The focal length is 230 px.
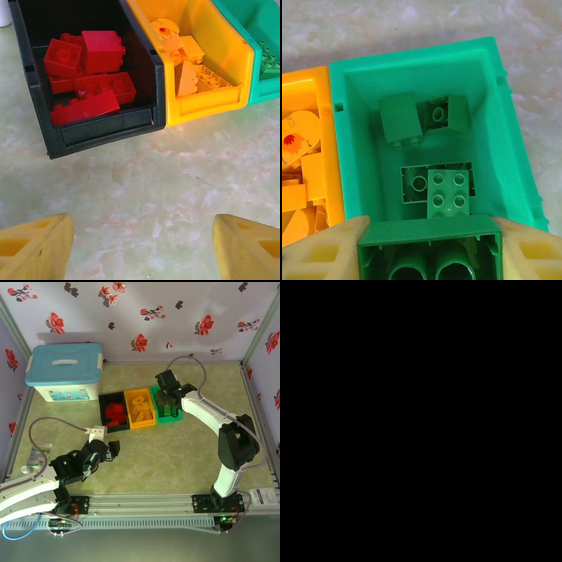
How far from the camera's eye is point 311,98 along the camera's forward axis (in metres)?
0.185

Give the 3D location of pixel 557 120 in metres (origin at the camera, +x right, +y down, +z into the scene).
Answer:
(0.137, -0.020, 0.226)

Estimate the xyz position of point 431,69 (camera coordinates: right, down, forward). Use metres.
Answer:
(0.007, -0.052, 0.166)

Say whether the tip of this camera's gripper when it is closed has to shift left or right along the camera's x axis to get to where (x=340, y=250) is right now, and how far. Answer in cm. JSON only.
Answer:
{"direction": "left", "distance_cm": 2.6}

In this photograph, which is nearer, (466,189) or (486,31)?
(466,189)

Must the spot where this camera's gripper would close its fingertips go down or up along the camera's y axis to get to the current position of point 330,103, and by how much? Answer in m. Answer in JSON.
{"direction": "up", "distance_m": 0.062}

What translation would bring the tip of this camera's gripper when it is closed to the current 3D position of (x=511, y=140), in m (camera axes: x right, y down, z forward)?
(0.055, -0.036, 0.056)

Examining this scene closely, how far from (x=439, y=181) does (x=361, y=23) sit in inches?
7.90

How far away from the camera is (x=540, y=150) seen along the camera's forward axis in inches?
8.72

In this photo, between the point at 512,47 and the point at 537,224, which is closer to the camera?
the point at 537,224

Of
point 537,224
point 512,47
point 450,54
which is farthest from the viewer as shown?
point 512,47

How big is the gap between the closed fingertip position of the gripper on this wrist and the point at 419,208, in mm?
121

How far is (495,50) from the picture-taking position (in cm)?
15.8

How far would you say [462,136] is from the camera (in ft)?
0.719

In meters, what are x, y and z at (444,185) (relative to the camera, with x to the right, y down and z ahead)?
(0.017, 0.035, 0.174)

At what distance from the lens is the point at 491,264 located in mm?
66

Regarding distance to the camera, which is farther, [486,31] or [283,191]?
[486,31]

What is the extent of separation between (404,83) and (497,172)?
0.103m

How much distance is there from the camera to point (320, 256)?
0.206 feet

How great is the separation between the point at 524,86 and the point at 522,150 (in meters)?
0.115

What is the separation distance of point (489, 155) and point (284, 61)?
24.0cm

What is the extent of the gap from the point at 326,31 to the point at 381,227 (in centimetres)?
25.5

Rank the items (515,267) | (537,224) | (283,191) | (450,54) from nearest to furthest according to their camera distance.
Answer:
(515,267)
(537,224)
(450,54)
(283,191)

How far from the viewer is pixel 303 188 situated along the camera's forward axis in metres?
0.186

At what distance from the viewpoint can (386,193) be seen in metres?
0.214

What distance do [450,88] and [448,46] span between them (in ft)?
0.125

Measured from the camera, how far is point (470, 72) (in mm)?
172
